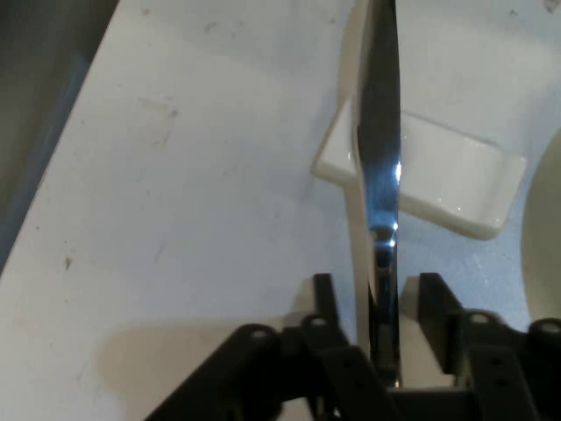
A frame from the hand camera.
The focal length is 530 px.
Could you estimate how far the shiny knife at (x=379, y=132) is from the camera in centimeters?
20.4 cm
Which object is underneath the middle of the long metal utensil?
A small white rectangular block
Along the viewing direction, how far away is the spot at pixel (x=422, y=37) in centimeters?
23.3 cm
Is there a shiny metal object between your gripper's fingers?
Yes, a shiny metal object is between them.
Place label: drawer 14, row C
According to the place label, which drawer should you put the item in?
Drawer 14
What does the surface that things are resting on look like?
A flat white surface with small marks
